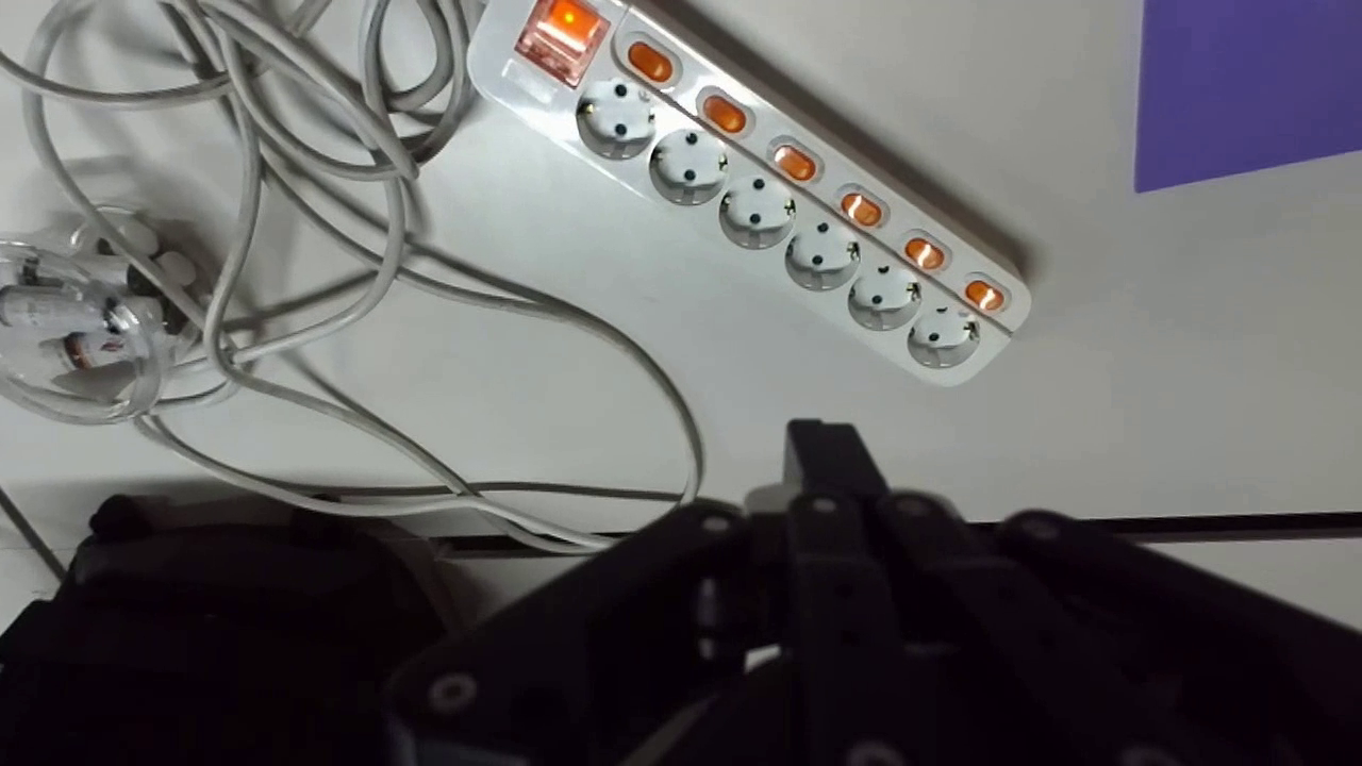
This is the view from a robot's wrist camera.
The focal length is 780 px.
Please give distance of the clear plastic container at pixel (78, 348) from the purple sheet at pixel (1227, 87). roughly 63.4 cm
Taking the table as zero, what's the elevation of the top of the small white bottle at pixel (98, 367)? roughly 6.2 cm
